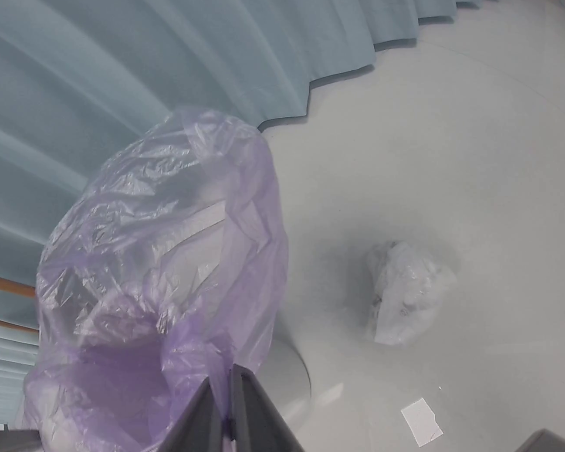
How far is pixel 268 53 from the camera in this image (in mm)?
360

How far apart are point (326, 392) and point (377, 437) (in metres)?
0.093

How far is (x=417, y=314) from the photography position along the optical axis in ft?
0.784

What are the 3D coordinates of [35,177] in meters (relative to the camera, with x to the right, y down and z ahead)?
(-0.486, -0.124, 0.285)

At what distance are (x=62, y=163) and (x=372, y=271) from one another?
51.2cm

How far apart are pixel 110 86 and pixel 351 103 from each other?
1.590ft

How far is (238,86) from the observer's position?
0.435 meters

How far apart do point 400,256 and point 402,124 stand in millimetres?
293

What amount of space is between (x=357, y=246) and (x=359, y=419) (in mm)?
241

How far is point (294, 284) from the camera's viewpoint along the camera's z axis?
352mm

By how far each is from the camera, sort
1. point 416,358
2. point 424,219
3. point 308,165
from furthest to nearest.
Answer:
1. point 308,165
2. point 424,219
3. point 416,358

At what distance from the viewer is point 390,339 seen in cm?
23.5

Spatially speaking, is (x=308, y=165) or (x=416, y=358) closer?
(x=416, y=358)

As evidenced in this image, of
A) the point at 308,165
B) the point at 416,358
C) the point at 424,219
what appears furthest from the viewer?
the point at 308,165

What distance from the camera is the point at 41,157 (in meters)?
0.242

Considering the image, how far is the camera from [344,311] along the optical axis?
30.7 centimetres

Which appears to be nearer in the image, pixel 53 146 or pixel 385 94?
pixel 53 146

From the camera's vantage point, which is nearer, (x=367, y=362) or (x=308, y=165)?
(x=367, y=362)

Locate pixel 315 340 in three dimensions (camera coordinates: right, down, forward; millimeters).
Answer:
(53, 160, 301)

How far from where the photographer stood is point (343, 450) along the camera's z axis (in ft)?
0.698

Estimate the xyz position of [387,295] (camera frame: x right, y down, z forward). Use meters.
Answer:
(0.124, 0.075, 0.248)

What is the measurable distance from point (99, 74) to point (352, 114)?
487 mm

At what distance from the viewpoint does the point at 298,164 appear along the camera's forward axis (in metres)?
0.461
